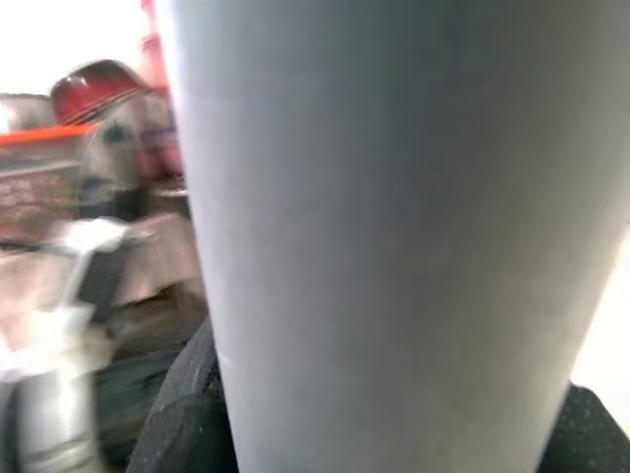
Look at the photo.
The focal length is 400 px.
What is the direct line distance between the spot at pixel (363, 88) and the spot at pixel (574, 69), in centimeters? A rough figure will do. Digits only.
2
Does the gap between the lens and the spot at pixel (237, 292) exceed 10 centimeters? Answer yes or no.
no
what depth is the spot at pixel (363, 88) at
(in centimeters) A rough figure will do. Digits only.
4
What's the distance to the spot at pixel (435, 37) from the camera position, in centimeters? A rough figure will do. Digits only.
4
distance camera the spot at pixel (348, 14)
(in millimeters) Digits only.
39
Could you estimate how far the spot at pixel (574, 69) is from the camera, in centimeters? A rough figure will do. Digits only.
4
